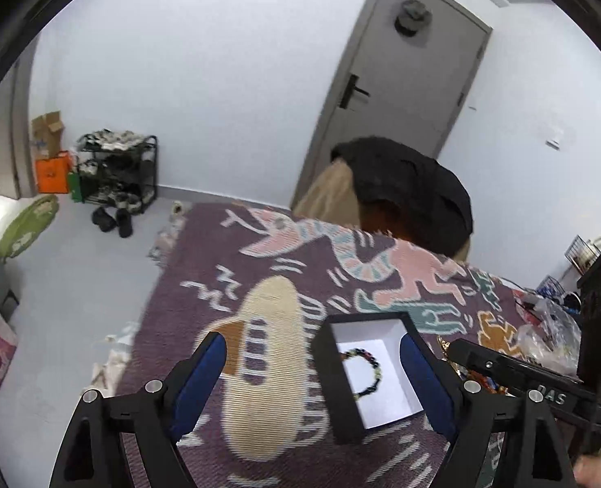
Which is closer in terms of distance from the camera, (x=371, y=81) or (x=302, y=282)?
(x=302, y=282)

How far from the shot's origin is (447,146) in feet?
4.765

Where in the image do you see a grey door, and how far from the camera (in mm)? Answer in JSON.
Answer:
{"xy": [398, 85], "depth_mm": 1259}

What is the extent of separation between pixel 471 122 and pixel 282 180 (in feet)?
4.459

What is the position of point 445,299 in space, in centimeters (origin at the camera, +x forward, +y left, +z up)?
(39.9, -26.7, -9.8)

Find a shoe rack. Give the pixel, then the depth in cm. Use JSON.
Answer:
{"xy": [119, 174], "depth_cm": 127.8}

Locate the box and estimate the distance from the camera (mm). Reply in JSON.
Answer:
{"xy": [342, 406], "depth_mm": 175}

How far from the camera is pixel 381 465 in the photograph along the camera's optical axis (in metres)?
0.160

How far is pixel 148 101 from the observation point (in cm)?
121.7

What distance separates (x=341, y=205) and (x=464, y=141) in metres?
1.302

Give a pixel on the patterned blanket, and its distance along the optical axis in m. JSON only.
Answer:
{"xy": [196, 308], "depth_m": 0.253}

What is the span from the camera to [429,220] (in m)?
0.650

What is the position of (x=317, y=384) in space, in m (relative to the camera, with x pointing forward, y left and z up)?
(0.223, -0.016, -0.141)

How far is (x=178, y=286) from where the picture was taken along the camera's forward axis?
10.45 inches

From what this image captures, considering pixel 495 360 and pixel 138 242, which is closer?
pixel 495 360

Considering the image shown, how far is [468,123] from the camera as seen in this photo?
4.040ft

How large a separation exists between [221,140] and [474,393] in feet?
5.534

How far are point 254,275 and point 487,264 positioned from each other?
1.212 m

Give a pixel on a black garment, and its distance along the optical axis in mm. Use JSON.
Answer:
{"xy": [407, 195], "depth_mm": 622}

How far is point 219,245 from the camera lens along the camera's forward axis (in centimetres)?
34.3

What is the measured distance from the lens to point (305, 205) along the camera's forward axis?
2.407 ft

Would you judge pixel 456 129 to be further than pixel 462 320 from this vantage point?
Yes
